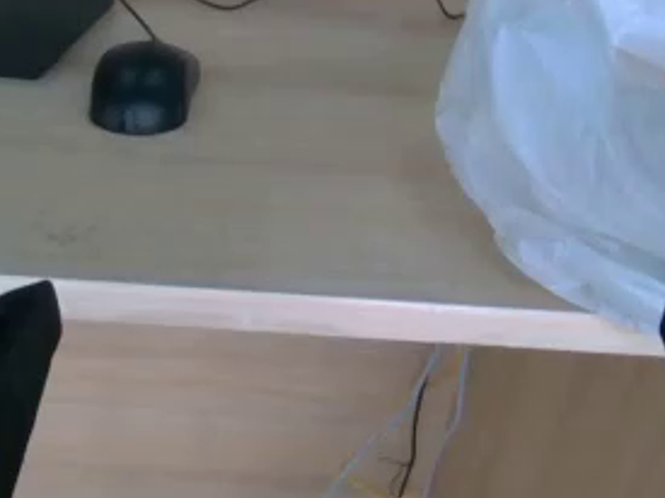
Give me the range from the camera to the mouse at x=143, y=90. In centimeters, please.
It's about 39.0 cm away.

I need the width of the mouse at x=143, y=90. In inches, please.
Close to 2.0 in.

